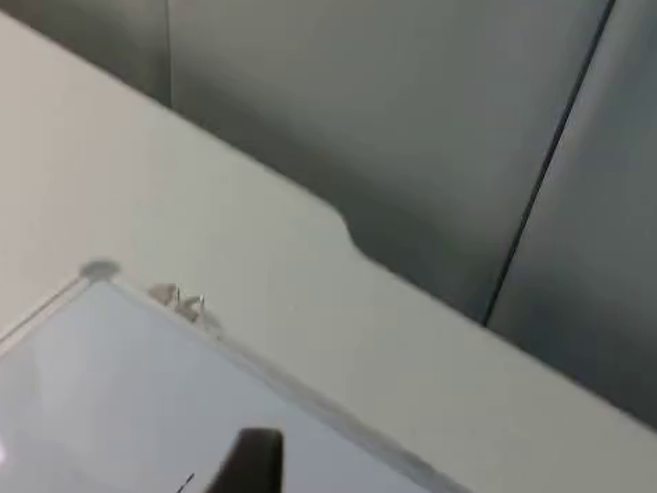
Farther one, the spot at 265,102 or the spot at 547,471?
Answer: the spot at 265,102
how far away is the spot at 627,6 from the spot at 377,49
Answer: 20.3 centimeters
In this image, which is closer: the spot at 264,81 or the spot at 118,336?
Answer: the spot at 118,336
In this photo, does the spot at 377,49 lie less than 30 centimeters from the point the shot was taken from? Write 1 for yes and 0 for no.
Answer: 0
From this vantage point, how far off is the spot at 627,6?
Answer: 53.6 centimeters
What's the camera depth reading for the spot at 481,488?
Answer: 58.0 centimeters
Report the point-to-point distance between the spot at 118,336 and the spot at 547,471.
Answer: 32.3 centimeters
